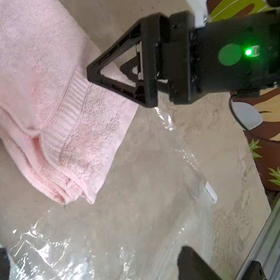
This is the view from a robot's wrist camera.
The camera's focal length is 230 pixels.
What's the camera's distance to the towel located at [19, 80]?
18.3 cm
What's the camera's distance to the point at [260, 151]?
62.5 cm
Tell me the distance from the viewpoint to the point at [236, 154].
51.1 cm
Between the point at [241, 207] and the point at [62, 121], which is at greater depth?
the point at [241, 207]
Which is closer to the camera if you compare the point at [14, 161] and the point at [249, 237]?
the point at [14, 161]
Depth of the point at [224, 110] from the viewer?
51.1 cm
